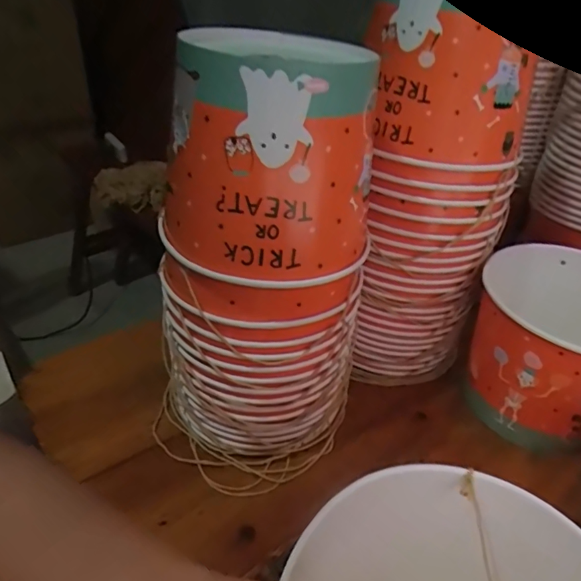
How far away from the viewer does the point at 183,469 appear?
0.413 meters

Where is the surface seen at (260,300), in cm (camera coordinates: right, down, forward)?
(-2.1, 0.7, 34.2)

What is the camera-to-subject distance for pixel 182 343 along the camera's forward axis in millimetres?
388

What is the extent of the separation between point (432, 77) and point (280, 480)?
34.5 centimetres

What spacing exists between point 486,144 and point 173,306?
0.915 feet

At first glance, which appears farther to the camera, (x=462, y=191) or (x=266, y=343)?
(x=462, y=191)

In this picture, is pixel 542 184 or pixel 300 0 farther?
pixel 300 0

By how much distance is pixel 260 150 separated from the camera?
0.287 meters

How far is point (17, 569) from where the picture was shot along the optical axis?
204 mm

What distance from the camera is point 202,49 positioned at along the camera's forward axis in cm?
30.3

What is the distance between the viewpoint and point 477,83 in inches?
14.49

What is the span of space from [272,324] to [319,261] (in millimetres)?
61

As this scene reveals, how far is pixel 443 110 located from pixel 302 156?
152mm

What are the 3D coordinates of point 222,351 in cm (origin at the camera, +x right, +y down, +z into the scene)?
(-5.1, 4.6, 37.0)

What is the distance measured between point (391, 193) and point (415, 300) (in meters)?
0.110

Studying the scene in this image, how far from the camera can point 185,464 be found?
1.362ft

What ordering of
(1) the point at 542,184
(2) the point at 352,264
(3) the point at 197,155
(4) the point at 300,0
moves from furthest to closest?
(4) the point at 300,0 > (1) the point at 542,184 > (2) the point at 352,264 > (3) the point at 197,155

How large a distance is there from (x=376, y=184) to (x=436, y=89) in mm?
82

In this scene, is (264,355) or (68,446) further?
(68,446)

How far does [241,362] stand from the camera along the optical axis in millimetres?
372

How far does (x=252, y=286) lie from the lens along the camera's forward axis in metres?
0.332

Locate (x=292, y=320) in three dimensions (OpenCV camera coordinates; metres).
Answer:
(0.001, 0.022, 0.360)

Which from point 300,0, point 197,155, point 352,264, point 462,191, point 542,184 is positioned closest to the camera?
point 197,155
